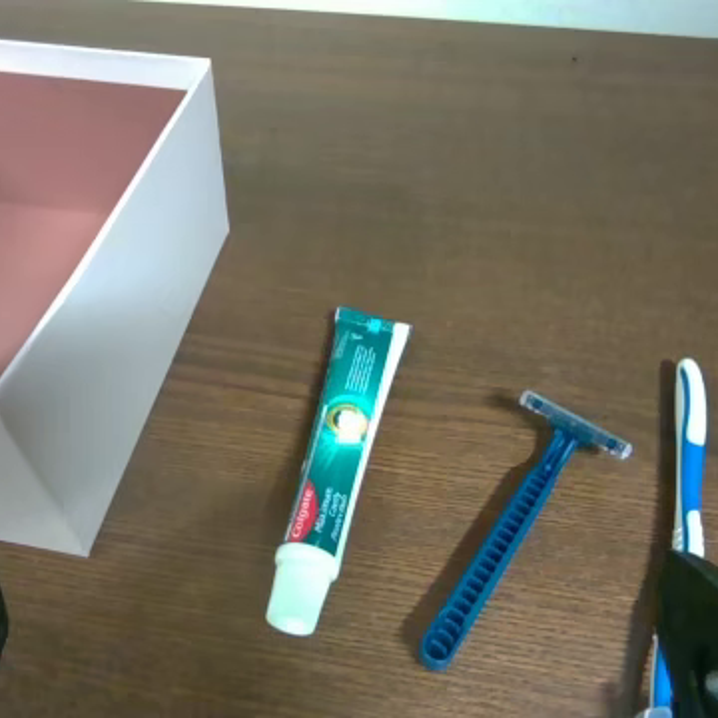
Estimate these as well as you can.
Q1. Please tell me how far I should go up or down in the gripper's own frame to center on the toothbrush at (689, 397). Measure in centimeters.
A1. For the arm to point straight at the toothbrush at (689, 397), its up/down shift in the gripper frame is 5 centimeters down.

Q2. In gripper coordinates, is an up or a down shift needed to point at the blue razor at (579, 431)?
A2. In the tool frame, the vertical direction toward the blue razor at (579, 431) is down.

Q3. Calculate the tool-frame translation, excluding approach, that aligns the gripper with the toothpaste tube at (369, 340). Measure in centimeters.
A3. It's 2 centimeters right and 4 centimeters down in the gripper's frame.

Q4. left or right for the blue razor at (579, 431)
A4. The answer is right.

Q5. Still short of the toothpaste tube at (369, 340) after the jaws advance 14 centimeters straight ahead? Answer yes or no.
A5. Yes

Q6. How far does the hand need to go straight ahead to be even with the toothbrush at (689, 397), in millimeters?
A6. 163 millimeters forward.

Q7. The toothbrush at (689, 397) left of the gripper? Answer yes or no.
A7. No

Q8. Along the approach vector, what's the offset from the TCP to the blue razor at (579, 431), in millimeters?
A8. 147 millimeters in the pointing direction.

